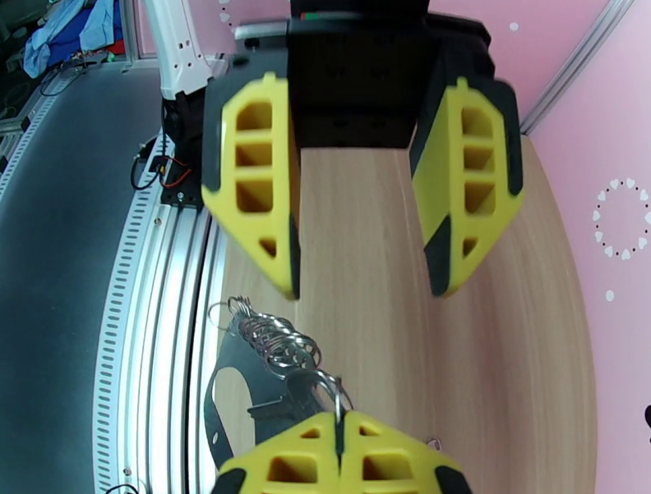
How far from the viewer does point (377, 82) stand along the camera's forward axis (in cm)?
11.5

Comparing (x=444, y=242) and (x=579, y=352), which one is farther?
(x=579, y=352)

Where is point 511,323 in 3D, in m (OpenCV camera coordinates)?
(0.310, 0.127, 0.504)

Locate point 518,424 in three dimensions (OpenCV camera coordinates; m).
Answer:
(0.305, 0.281, 0.425)

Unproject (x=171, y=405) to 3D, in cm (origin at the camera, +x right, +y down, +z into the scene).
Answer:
(-18.9, 19.1, 35.3)

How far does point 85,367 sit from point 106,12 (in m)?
0.824

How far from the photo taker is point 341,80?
4.53 inches

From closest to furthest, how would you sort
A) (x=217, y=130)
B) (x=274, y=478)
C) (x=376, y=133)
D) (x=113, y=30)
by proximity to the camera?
1. (x=274, y=478)
2. (x=217, y=130)
3. (x=376, y=133)
4. (x=113, y=30)

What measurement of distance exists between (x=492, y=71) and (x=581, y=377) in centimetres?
67.0

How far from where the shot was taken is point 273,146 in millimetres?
90

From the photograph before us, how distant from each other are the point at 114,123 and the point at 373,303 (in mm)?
556

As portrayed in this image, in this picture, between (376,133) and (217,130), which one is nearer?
(217,130)

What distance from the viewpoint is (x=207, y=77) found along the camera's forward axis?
0.381 m

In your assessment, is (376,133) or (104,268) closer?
(376,133)

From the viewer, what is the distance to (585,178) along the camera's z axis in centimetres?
60.1

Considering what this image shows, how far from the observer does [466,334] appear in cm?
47.9

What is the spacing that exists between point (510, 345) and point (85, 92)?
961 millimetres

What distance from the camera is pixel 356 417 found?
0.082 m

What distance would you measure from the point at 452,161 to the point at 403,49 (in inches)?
1.76

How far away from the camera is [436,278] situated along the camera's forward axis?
0.105 meters

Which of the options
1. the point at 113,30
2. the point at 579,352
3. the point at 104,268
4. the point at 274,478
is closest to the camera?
the point at 274,478

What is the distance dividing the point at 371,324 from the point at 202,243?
258 mm

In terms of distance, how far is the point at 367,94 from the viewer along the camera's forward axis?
121 millimetres
